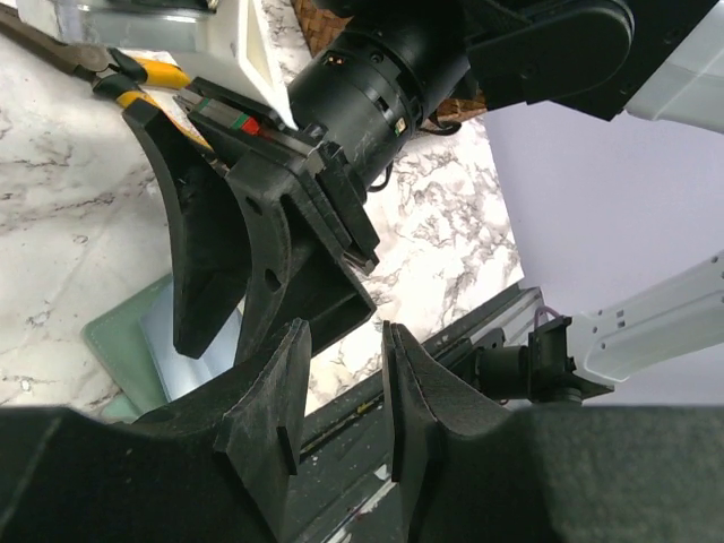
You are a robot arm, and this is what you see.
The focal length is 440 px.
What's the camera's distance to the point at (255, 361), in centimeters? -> 10.5 cm
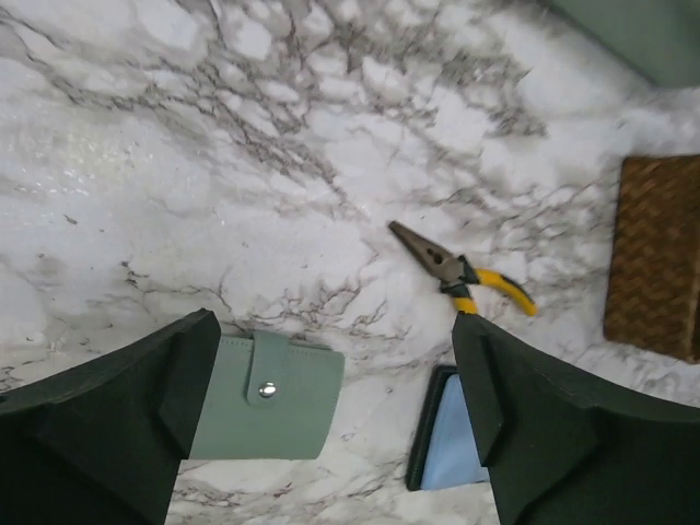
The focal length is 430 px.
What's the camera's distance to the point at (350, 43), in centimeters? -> 27.3 cm
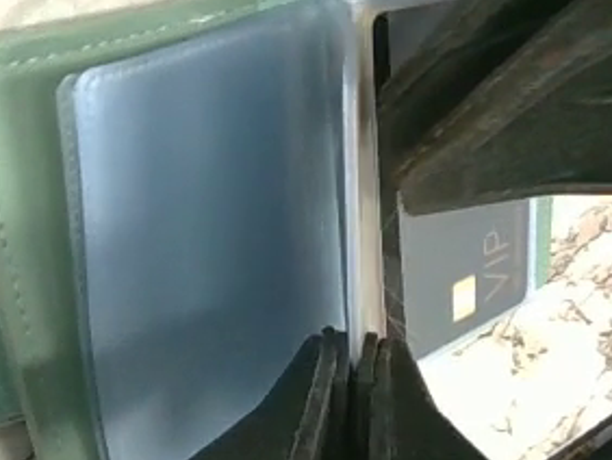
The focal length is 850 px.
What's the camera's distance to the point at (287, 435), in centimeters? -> 9.7 cm
